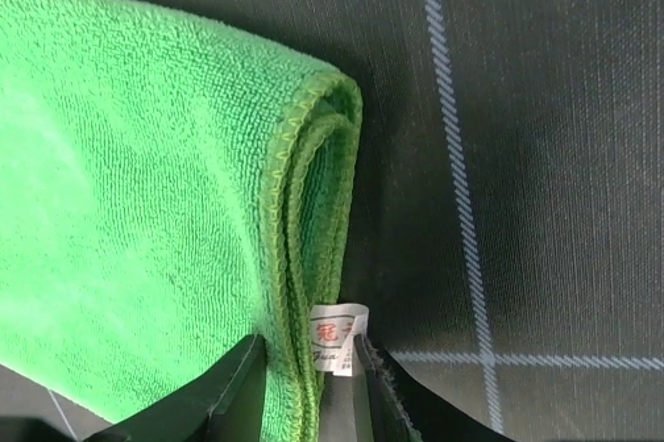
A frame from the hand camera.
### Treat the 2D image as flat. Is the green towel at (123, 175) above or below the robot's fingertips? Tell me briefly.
In the 2D image, the green towel at (123, 175) is above the robot's fingertips.

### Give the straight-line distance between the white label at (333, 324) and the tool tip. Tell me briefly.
About 0.6 in straight-line.

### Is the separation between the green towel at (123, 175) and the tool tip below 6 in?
yes

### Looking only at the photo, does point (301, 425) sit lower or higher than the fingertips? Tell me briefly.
In the photo, point (301, 425) appears lower than the fingertips.

